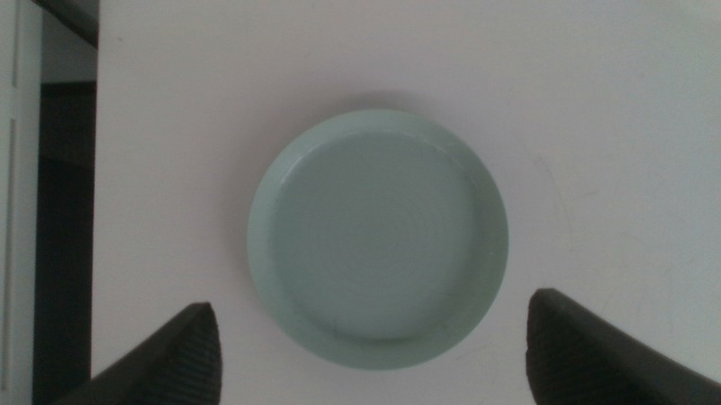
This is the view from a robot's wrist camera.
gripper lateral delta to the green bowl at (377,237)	right: 0.9 cm
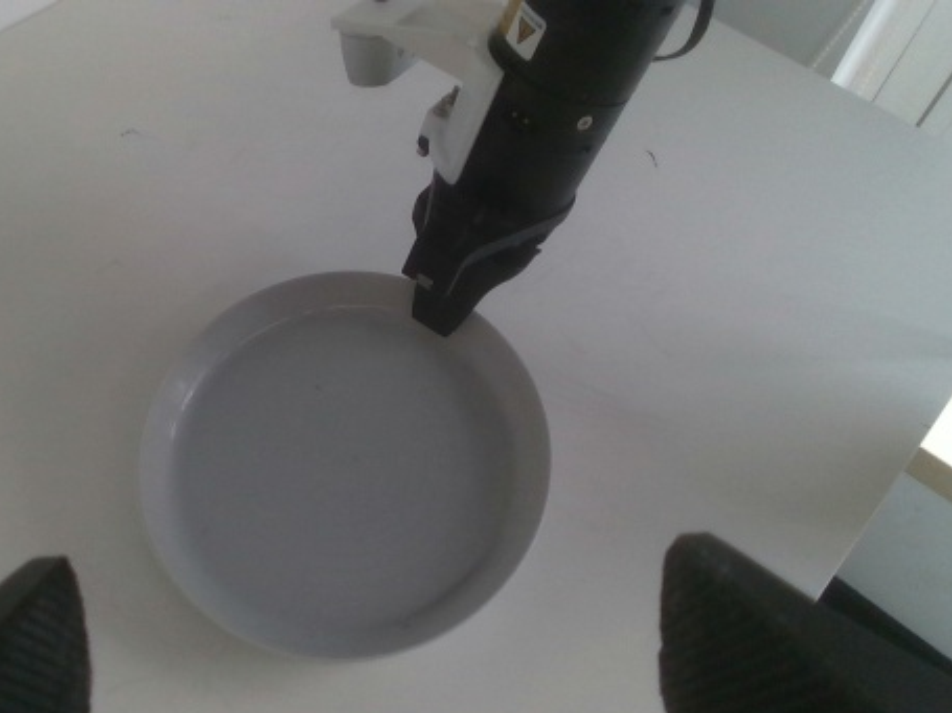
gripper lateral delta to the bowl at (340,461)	left: 0.8 cm
